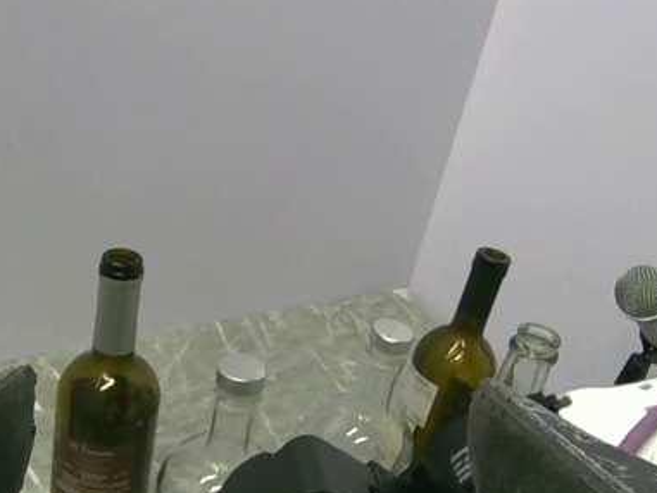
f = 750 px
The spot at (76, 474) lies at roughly 51 cm from the camera.
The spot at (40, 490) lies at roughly 65 cm from the camera.
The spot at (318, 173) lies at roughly 99 cm from the camera.
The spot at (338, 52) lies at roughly 92 cm from the camera.
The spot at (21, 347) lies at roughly 82 cm from the camera.
